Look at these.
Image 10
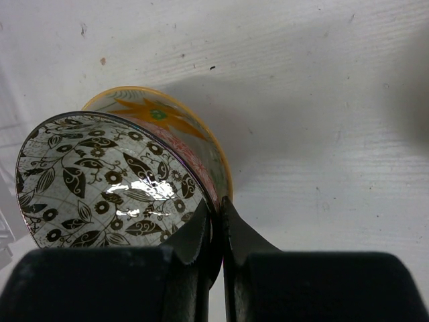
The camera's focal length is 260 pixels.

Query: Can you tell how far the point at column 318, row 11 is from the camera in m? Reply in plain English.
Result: In this image, the depth of the point at column 318, row 11 is roughly 0.155 meters.
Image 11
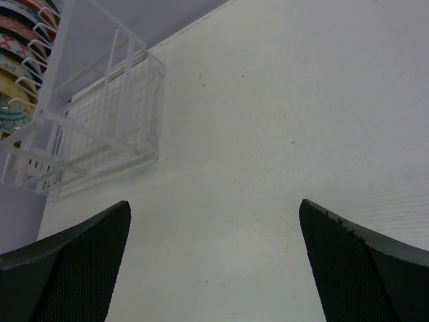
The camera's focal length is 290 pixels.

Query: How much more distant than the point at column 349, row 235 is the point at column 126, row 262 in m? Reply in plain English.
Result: Relative to the point at column 349, row 235, the point at column 126, row 262 is further back by 0.447 meters.
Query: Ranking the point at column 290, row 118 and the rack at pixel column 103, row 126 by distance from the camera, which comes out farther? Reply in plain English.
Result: Of the point at column 290, row 118 and the rack at pixel column 103, row 126, the camera is farther from the rack at pixel column 103, row 126.
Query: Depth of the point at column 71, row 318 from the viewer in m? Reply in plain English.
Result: Looking through the camera, the point at column 71, row 318 is about 0.089 meters away.
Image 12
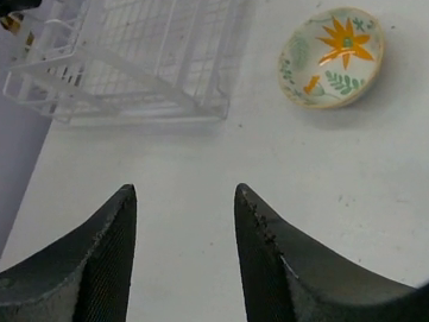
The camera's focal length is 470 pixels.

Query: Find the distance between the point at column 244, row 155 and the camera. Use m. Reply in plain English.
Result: The picture puts the point at column 244, row 155 at a depth of 0.595 meters.
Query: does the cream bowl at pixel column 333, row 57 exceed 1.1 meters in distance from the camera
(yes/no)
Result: No
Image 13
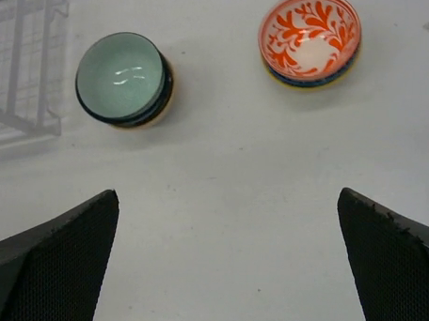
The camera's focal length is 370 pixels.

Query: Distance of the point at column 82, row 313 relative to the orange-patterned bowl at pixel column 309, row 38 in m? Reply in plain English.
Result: The distance from the orange-patterned bowl at pixel column 309, row 38 to the point at column 82, row 313 is 0.427 meters.
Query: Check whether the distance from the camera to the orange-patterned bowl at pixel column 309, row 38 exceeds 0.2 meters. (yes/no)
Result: Yes
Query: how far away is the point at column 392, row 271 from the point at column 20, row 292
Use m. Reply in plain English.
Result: The direct distance between the point at column 20, row 292 and the point at column 392, row 271 works out to 0.094 meters.
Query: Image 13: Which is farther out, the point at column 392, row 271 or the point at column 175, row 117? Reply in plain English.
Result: For the point at column 392, row 271 versus the point at column 175, row 117, the deeper object is the point at column 175, row 117.
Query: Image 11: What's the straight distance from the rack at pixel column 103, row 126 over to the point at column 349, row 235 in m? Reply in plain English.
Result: A straight line from the rack at pixel column 103, row 126 to the point at column 349, row 235 would be 0.762 meters long.
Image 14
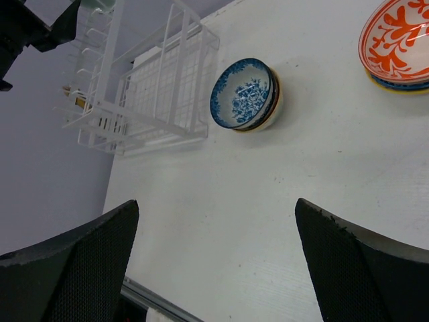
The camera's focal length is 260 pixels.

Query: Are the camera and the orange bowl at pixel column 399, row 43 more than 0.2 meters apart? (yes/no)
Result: Yes
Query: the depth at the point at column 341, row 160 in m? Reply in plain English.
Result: The range from the camera to the point at column 341, row 160 is 0.370 meters.
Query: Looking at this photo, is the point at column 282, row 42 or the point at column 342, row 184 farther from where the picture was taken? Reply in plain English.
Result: Of the pair the point at column 282, row 42 and the point at column 342, row 184, the one farther out is the point at column 282, row 42.
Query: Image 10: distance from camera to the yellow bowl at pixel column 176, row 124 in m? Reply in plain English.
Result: The yellow bowl at pixel column 176, row 124 is at a depth of 0.151 meters.
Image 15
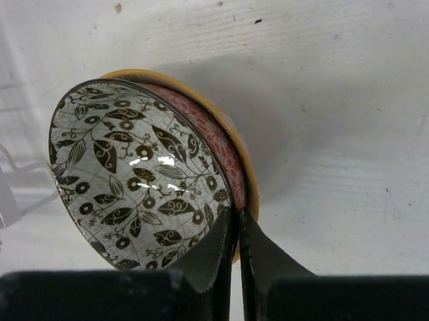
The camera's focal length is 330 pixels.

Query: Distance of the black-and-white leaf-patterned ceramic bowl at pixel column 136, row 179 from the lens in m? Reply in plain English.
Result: The z-distance from the camera to the black-and-white leaf-patterned ceramic bowl at pixel column 136, row 179 is 0.210 meters.
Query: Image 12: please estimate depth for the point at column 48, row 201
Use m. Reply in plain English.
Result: Seen from the camera, the point at column 48, row 201 lies at a depth of 0.838 meters.
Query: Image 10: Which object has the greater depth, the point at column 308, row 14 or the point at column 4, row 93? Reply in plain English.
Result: Measured from the camera, the farther of the point at column 308, row 14 and the point at column 4, row 93 is the point at column 4, row 93.
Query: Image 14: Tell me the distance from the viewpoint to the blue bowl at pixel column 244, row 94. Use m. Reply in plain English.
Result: The picture puts the blue bowl at pixel column 244, row 94 at a depth of 0.468 meters.
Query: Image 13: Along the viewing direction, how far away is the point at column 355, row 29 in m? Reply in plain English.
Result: Along the camera's viewing axis, the point at column 355, row 29 is 0.398 meters out.
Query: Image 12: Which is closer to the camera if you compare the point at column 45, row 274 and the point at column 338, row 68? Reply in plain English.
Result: Between the point at column 338, row 68 and the point at column 45, row 274, the nearer to the camera turns out to be the point at column 45, row 274.
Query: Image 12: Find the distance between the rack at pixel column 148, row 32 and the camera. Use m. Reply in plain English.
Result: Relative to the camera, the rack at pixel column 148, row 32 sits at a depth of 0.814 meters.
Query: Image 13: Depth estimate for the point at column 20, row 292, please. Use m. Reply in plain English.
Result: The point at column 20, row 292 sits 0.084 meters from the camera.
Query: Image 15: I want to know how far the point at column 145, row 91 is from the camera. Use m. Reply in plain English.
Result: The picture puts the point at column 145, row 91 at a depth of 0.142 meters.
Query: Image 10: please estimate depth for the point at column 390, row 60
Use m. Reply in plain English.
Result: The distance from the camera to the point at column 390, row 60 comes out to 0.153 meters.
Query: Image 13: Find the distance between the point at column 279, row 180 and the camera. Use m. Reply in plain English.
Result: Measured from the camera, the point at column 279, row 180 is 0.463 meters away.
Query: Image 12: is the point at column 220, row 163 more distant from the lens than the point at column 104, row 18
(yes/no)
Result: No
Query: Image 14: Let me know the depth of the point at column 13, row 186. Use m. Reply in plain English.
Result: The camera is separated from the point at column 13, row 186 by 0.720 meters.
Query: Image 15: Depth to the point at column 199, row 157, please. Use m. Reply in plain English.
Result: The z-distance from the camera to the point at column 199, row 157 is 0.197 meters.
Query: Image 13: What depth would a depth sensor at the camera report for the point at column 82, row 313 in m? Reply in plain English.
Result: Looking through the camera, the point at column 82, row 313 is about 0.118 meters away.
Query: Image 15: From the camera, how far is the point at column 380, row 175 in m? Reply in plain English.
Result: In camera coordinates, the point at column 380, row 175 has a depth of 0.176 meters.
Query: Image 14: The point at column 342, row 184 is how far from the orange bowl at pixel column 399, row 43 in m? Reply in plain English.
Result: The Euclidean distance from the orange bowl at pixel column 399, row 43 to the point at column 342, row 184 measures 0.185 meters.
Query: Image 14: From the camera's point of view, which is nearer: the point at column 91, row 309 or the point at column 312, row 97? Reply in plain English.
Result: In the depth comparison of the point at column 91, row 309 and the point at column 312, row 97, the closer one is the point at column 91, row 309.
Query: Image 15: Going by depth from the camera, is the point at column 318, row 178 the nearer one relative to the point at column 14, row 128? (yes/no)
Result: Yes
